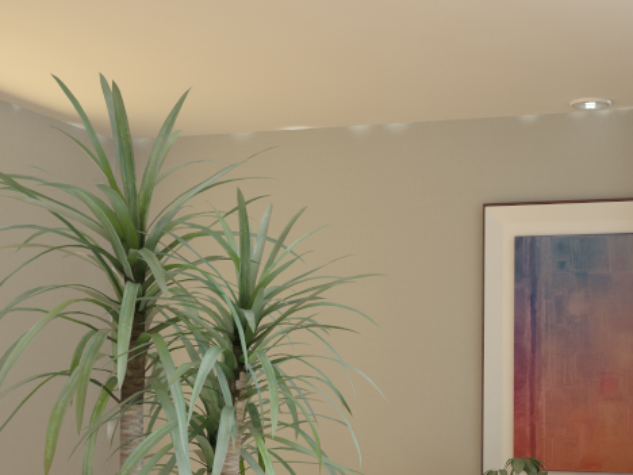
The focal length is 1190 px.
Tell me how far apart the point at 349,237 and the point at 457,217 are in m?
0.70

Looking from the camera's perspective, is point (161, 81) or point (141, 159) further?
point (141, 159)

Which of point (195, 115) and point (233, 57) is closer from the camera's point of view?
point (233, 57)

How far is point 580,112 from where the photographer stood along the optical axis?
6.83 meters

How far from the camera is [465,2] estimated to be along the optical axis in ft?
16.3

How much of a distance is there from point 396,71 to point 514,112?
3.65 feet

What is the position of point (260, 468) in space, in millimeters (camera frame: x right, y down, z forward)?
(-106, 441, 2275)

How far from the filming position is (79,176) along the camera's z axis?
7.69 m

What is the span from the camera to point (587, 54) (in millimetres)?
5670

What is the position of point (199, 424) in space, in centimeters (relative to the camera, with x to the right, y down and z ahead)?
(-24, 39, 250)

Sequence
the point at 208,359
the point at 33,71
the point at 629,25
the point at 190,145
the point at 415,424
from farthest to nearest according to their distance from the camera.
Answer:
1. the point at 190,145
2. the point at 415,424
3. the point at 33,71
4. the point at 629,25
5. the point at 208,359

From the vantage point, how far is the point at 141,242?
241cm

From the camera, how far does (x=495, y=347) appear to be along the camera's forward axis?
6834mm

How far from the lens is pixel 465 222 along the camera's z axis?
277 inches

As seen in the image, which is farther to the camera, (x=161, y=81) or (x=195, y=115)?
(x=195, y=115)

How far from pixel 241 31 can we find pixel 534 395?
2.68 metres

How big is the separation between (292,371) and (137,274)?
506 centimetres

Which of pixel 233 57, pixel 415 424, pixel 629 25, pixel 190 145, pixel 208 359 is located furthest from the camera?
pixel 190 145

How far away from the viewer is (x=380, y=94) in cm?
659

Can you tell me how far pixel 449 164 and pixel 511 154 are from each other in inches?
15.2

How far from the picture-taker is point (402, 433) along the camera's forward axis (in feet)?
23.1

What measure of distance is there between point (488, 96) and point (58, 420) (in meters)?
4.79

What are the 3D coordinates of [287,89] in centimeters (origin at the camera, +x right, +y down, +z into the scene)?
(-15, -79, 657)
